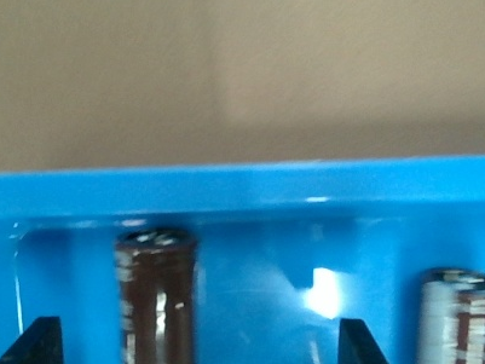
Operator: Is the electrolytic capacitor located at column 156, row 322 inside 40 mm of the manipulator's finger tips?
Robot: yes
